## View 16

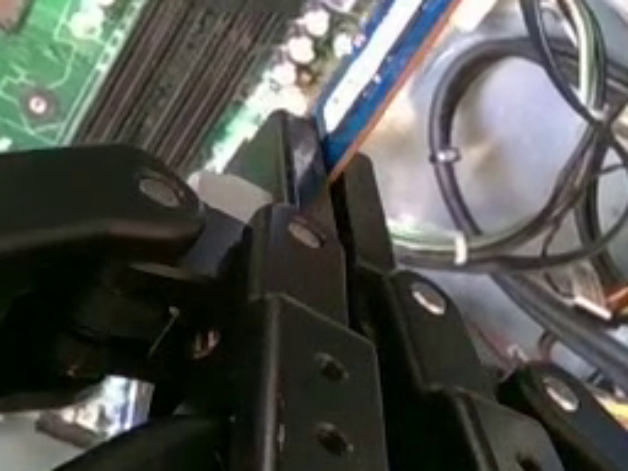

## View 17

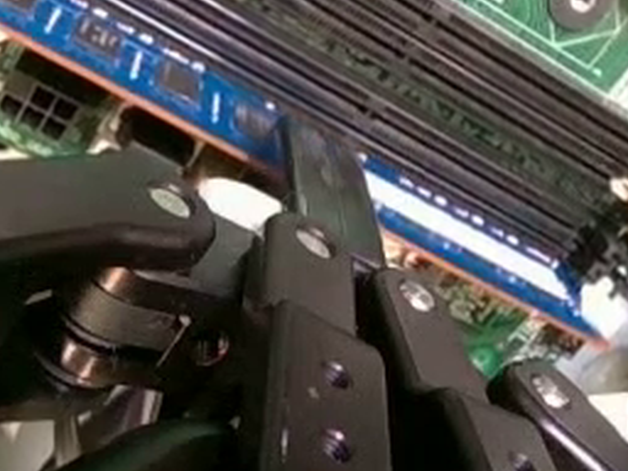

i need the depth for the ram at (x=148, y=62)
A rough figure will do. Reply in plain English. About 164 mm.
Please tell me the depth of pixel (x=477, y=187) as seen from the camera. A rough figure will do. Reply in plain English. Pixel (x=477, y=187) sits about 195 mm away.
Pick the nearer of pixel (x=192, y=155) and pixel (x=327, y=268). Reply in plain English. Closer: pixel (x=327, y=268)
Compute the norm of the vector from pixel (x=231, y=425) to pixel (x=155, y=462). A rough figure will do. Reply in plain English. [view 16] It's about 8 mm.
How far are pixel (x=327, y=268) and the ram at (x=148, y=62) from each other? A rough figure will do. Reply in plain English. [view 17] I get 61 mm.
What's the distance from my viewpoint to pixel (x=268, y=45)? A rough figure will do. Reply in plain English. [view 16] 278 mm or so.
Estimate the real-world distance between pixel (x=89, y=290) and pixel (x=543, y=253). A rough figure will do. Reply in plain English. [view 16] 190 mm or so.
